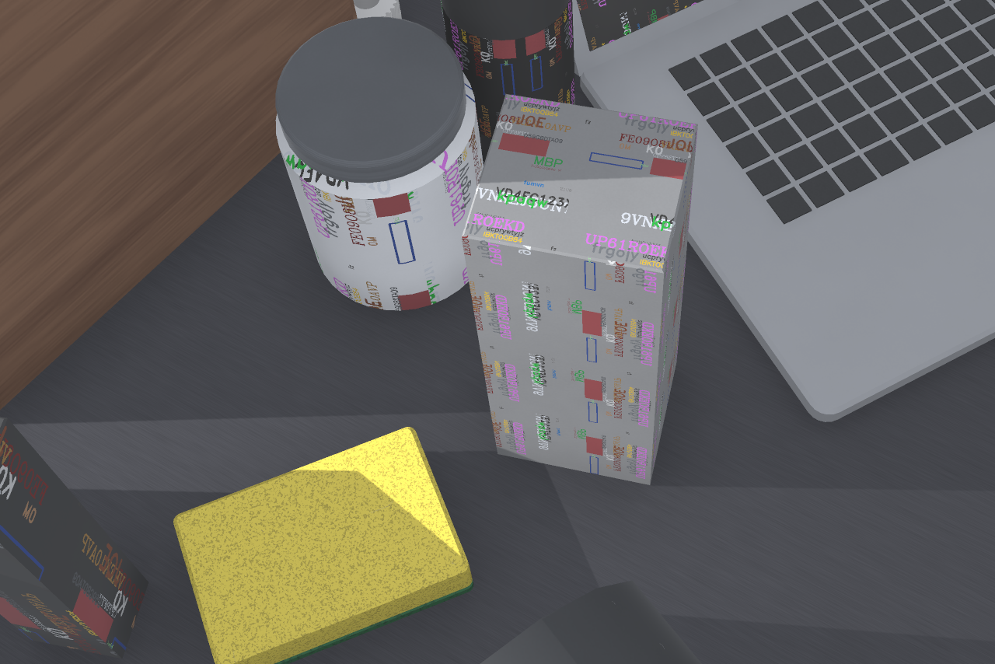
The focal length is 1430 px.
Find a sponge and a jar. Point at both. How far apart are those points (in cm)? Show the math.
Sponge: pixel (322, 553), depth ≈ 61.6 cm
Jar: pixel (382, 159), depth ≈ 59.8 cm
Offset in the image plane ≈ 17.0 cm
Depth offset = 61.6 - 59.8 = 1.8 cm
Total distance = √(offset in the image plane² + depth offset²) = √(17.0² + 1.8²) = 17.1 cm
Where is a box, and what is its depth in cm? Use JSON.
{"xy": [580, 281], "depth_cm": 50.6}
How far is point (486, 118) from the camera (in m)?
0.689
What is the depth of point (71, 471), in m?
0.675
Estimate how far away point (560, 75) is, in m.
0.673
